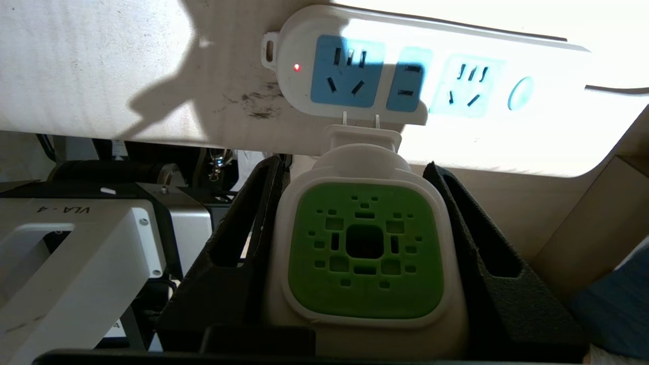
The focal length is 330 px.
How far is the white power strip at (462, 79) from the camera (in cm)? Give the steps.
Physical size ≈ 17.9 cm
Endpoints: (261, 52), (580, 96)
Apparent size = √((580 - 261)² + (96 - 52)²) = 322 px
Distance = focal length × physical size / apparent size = 330 × 17.9 / 322 = 18.3 cm
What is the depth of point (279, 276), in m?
0.080
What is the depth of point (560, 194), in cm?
113.8
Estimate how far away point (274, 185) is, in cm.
11.0
